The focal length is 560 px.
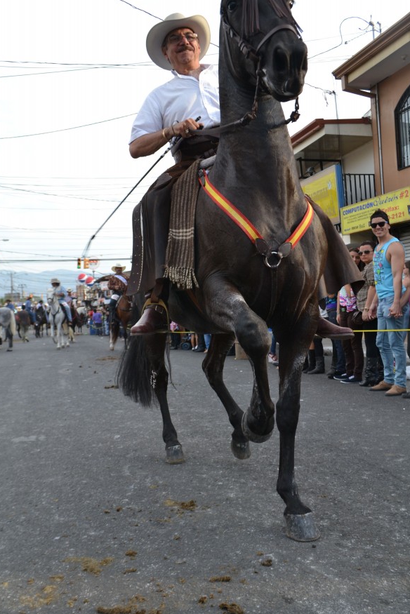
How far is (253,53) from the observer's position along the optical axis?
2.90 meters

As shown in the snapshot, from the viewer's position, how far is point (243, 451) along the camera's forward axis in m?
4.45

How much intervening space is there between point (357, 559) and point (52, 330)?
2186 cm

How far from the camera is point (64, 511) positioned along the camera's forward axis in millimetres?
3608

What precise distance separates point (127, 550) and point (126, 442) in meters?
2.42

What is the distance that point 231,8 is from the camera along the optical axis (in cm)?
306

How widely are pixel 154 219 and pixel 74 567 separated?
217 cm

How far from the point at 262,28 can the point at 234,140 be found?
2.04ft

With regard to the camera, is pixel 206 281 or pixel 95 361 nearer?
pixel 206 281

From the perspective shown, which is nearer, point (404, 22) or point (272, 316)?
point (272, 316)

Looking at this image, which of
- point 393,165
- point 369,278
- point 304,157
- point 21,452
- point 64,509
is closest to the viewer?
point 64,509

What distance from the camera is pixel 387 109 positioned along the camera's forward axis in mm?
18170

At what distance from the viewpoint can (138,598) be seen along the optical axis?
8.09ft

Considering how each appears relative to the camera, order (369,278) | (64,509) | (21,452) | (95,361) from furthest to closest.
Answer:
(95,361) > (369,278) > (21,452) > (64,509)

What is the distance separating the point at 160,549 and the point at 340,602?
101 centimetres

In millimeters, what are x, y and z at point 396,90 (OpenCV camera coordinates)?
(5922, -6695, 17629)

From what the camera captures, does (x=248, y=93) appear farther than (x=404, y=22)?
No

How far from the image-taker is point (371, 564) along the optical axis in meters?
2.70

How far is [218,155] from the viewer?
3.45 metres

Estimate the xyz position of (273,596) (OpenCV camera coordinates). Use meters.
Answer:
(0.30, 1.26, 2.44)

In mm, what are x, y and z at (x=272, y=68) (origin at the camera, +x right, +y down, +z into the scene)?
(321, -1144, 2722)

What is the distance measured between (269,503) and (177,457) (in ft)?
3.96

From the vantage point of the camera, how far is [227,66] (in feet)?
10.7
